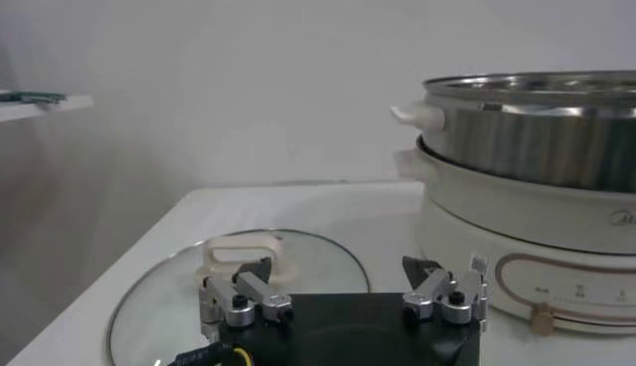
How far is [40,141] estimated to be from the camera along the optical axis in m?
0.698

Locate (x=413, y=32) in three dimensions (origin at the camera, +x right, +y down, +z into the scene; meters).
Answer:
(0.175, -0.285, 0.596)

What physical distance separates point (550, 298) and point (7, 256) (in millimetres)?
1106

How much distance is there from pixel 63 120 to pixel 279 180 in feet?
1.539

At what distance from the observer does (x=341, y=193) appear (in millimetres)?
648

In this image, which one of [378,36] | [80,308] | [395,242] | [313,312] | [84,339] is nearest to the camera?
[313,312]

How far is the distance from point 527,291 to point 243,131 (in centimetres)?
55.2

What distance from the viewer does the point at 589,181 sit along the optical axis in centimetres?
24.2

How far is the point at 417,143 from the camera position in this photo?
1.265 ft

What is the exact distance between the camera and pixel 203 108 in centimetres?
66.1

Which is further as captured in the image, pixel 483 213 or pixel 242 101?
pixel 242 101

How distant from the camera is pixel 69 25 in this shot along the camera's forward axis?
616 millimetres

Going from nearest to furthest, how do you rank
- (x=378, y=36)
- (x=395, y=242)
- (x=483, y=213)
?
(x=483, y=213) < (x=395, y=242) < (x=378, y=36)

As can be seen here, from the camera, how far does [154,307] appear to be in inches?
14.25

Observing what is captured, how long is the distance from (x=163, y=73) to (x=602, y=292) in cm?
72.3

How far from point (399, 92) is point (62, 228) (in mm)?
829

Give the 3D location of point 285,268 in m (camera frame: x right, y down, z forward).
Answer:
(-0.037, 0.090, 0.371)

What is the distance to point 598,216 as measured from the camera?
9.78 inches

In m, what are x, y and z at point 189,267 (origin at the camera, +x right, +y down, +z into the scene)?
(-0.171, 0.104, 0.434)

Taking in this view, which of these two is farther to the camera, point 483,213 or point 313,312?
point 483,213

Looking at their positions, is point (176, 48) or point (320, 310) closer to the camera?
point (320, 310)

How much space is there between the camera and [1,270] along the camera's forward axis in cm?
82.1

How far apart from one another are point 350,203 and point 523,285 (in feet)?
1.124
